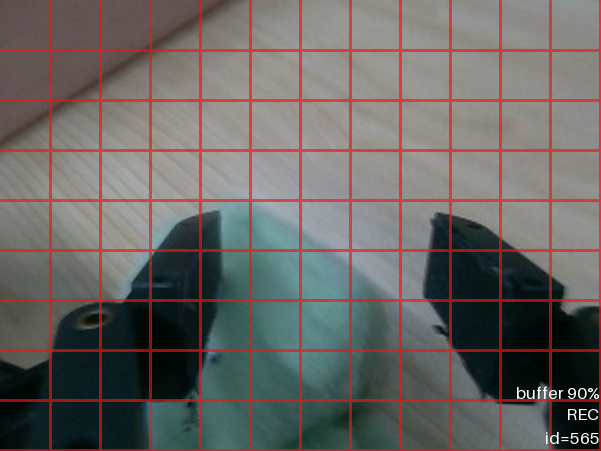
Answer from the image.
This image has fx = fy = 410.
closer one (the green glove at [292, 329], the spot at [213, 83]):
The green glove at [292, 329]
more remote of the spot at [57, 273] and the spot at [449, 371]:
The spot at [57, 273]
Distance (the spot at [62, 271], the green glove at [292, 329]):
111 millimetres
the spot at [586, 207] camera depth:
154 millimetres
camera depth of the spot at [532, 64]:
198 millimetres
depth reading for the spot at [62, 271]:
163 millimetres
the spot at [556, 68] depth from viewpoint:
195 millimetres
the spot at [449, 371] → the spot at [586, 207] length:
83 millimetres
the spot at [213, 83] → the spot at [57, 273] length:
123 millimetres
